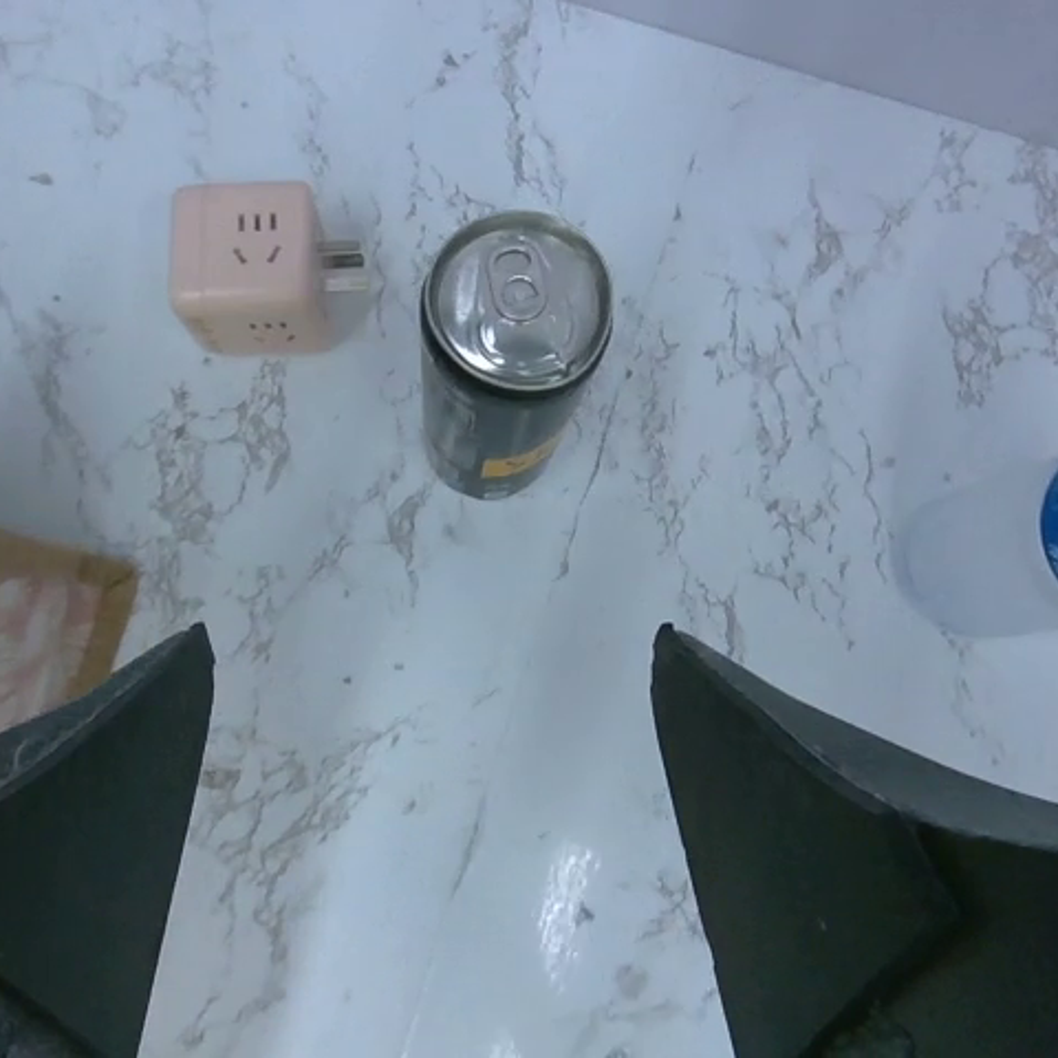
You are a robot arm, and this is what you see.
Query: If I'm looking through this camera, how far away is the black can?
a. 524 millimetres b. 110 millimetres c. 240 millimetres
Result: c
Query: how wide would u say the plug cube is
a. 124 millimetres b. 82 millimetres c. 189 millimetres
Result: b
